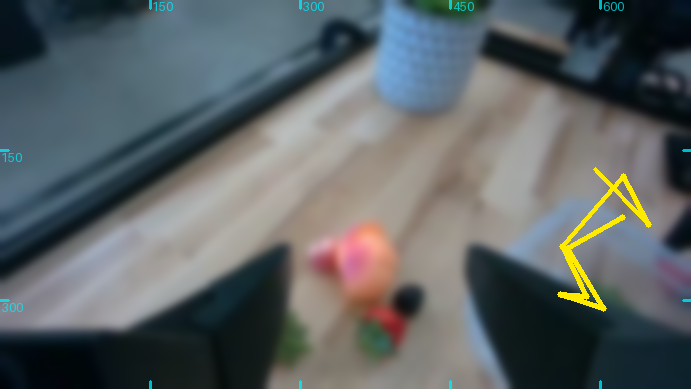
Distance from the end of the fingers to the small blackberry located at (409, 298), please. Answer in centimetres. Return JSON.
{"value_cm": 20}

